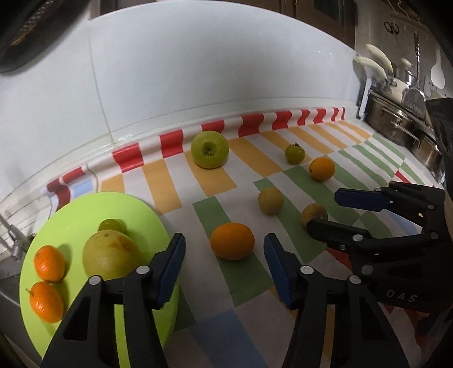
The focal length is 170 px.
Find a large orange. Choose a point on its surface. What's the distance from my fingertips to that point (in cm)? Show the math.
Where the fingertips would meet: pixel (224, 237), depth: about 13.1 cm
Large orange: pixel (232, 240), depth: about 12.8 cm
Ahead = object depth - fingertip depth = 12.8 - 13.1 = -0.3 cm
Right of the fingertips: about 0.6 cm
Down from the fingertips: about 0.2 cm
Distance = sqrt(ahead^2 + right^2 + down^2) = sqrt((-0.3)^2 + 0.6^2 + 0.2^2) = 0.7 cm
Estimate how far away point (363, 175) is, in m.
0.220
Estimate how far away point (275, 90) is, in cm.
28.6
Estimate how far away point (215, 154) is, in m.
0.208
